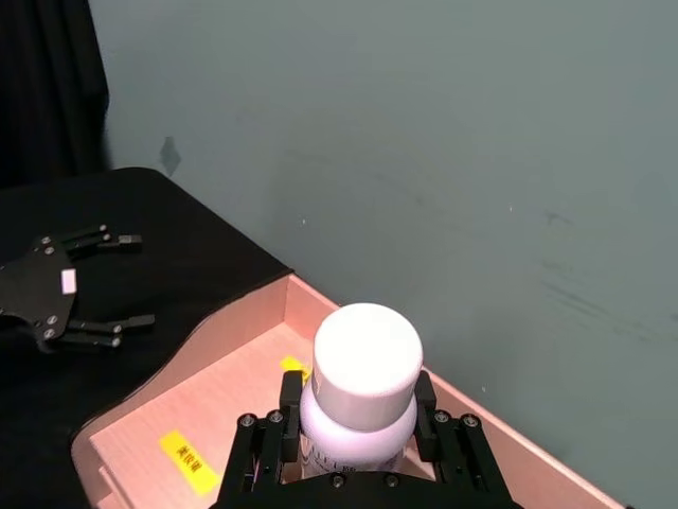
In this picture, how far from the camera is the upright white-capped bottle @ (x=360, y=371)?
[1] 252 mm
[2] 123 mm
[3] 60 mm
[2] 123 mm

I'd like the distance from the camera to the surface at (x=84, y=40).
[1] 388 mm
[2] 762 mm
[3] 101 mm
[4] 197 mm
[2] 762 mm

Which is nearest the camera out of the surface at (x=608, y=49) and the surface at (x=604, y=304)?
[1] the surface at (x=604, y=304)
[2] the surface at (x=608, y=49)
[2] the surface at (x=608, y=49)

